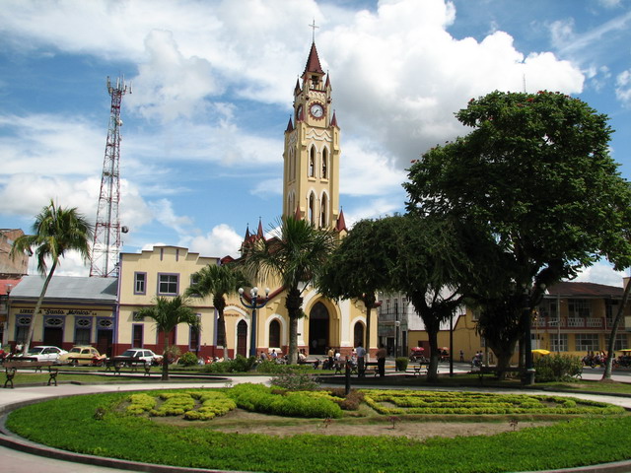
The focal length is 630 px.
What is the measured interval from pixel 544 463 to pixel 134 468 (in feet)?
17.8

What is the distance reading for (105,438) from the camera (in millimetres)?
9633

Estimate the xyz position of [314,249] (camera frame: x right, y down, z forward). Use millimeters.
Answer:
(-69, 617, 28953)

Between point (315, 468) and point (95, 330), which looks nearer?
point (315, 468)

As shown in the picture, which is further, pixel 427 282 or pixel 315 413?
pixel 427 282

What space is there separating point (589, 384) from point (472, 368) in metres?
19.3

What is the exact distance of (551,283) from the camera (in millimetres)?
26516

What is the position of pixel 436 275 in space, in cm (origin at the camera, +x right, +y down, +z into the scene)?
(430, 139, 2227)

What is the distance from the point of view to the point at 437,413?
12.9 metres

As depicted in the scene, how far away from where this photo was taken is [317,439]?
32.0 ft

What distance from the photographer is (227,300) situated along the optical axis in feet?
160

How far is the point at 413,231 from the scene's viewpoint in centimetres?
2364

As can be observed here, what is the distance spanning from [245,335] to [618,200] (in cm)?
3200

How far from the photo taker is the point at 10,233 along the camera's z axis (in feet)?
200

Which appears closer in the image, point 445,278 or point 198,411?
point 198,411

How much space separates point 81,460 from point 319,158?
64.0 m

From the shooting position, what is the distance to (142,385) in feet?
66.0

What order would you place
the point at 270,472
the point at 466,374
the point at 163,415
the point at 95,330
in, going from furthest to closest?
the point at 95,330 > the point at 466,374 > the point at 163,415 > the point at 270,472

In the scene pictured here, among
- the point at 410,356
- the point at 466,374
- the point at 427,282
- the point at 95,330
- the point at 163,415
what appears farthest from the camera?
the point at 410,356

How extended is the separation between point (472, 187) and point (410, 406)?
13.6 metres

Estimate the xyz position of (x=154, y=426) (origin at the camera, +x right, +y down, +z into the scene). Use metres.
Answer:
(-2.78, 3.27, 10.78)

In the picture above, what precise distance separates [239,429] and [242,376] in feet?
45.5

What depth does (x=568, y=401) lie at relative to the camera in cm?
1518
